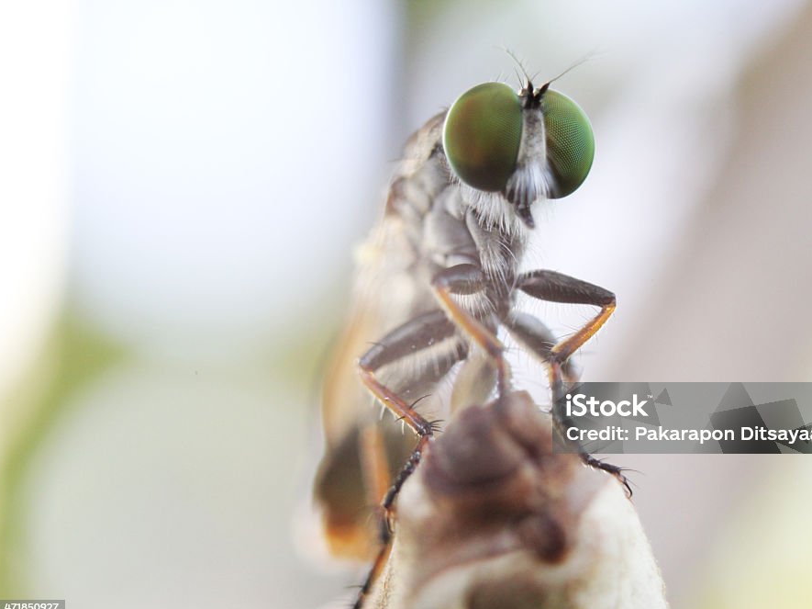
the robber fly camera depth = 2 cm
pixel <66, 343> range from camera = 3 cm
pixel <81, 433> depth estimate = 3 cm
pixel <95, 491> z distance from camera = 3 cm
